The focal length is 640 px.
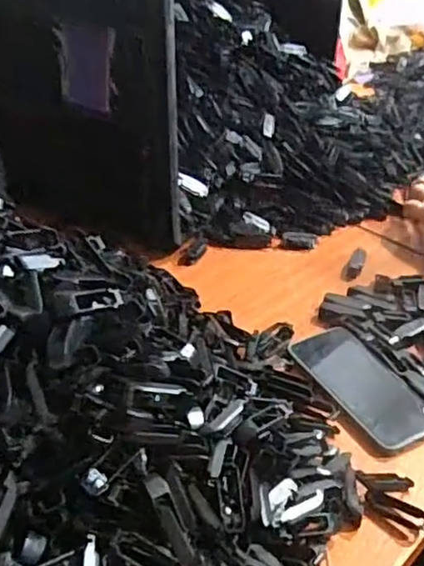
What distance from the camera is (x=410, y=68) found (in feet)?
4.789

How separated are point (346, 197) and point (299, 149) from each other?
102mm

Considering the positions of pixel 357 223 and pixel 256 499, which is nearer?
pixel 256 499

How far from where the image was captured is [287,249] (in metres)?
0.852

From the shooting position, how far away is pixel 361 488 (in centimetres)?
50.5

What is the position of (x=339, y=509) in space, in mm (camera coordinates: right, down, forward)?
(102, 181, 494)

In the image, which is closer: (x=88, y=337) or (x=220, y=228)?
(x=88, y=337)

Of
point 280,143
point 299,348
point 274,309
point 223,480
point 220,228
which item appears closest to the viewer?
point 223,480

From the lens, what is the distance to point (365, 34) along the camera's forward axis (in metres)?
1.621

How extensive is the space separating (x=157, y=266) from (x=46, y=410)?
36.3cm

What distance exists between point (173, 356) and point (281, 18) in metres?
0.801

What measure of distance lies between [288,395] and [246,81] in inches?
22.17

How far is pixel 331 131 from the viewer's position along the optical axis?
0.985 metres

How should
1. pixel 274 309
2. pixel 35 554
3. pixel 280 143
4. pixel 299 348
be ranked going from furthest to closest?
pixel 280 143 > pixel 274 309 > pixel 299 348 > pixel 35 554

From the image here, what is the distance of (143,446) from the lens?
0.460m

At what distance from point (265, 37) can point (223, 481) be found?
78.9 centimetres

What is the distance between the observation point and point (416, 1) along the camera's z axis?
1.676 meters

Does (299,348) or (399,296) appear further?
(399,296)

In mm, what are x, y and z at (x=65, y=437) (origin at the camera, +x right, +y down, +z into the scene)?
(-103, 109, 457)

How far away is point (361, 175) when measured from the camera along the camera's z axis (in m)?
0.966

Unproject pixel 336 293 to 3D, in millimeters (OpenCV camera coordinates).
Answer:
(146, 12, 740)

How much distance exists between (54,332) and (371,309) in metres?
0.390

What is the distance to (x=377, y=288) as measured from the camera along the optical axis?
0.759 m
